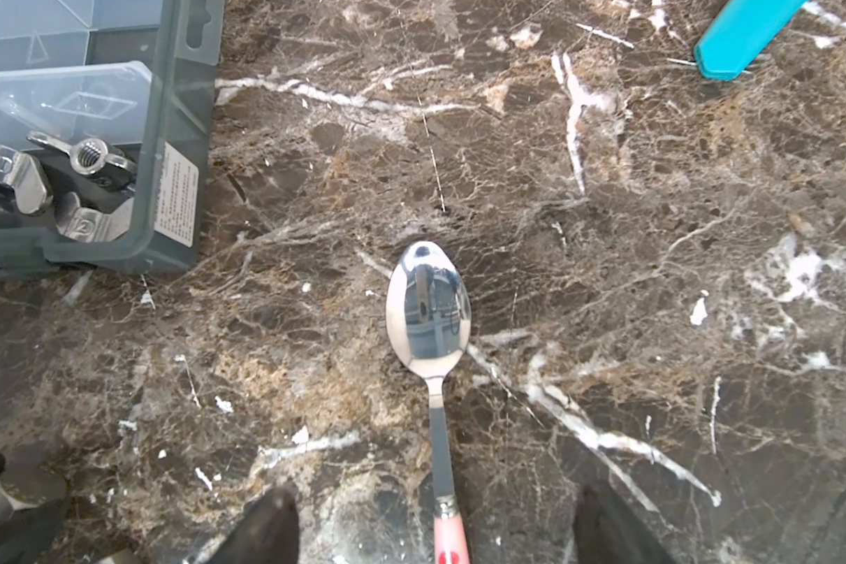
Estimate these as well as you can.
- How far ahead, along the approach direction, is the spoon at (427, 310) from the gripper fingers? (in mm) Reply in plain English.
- The approach depth from the fingertips to the spoon at (427, 310) is about 92 mm.
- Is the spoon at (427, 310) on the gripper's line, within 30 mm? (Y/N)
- Y
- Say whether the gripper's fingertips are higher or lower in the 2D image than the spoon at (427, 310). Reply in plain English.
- In the 2D image, the gripper's fingertips appear lower than the spoon at (427, 310).
